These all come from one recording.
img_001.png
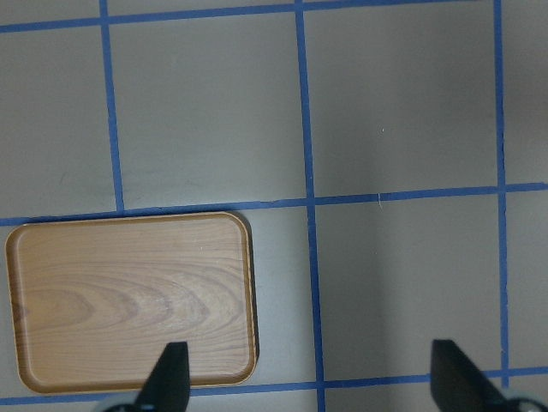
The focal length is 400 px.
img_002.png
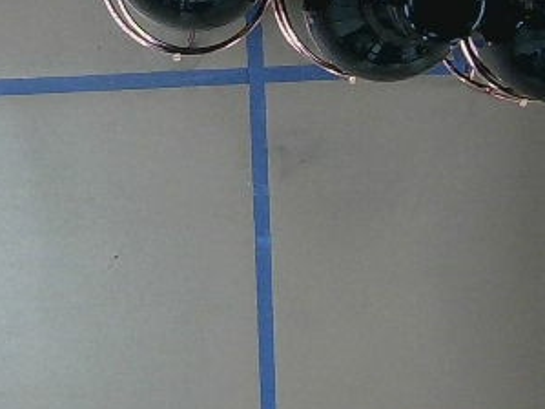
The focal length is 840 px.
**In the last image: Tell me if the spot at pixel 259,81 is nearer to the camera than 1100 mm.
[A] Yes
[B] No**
[A] Yes

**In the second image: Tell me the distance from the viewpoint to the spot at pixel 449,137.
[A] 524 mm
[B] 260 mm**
[A] 524 mm

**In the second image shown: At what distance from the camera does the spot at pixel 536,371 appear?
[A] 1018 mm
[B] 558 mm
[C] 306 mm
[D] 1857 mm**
[B] 558 mm

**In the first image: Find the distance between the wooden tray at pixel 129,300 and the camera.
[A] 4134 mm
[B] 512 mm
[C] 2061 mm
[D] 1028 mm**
[B] 512 mm

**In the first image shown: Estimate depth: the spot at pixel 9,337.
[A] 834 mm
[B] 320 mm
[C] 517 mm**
[C] 517 mm

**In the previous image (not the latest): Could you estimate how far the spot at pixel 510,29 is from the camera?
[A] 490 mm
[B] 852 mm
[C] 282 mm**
[A] 490 mm

